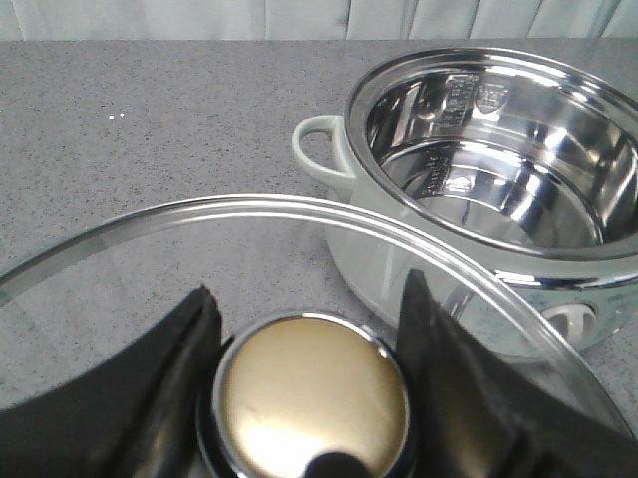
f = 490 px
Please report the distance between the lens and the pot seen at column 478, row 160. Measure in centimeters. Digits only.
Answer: 45.2
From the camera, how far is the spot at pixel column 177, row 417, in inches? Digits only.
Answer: 3.5
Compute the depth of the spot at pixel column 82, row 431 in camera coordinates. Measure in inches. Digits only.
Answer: 2.5
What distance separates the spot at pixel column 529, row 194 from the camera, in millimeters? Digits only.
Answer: 440
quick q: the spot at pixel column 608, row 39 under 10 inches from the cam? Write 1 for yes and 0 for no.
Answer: 0
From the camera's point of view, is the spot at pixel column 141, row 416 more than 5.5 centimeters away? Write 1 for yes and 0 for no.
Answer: 1
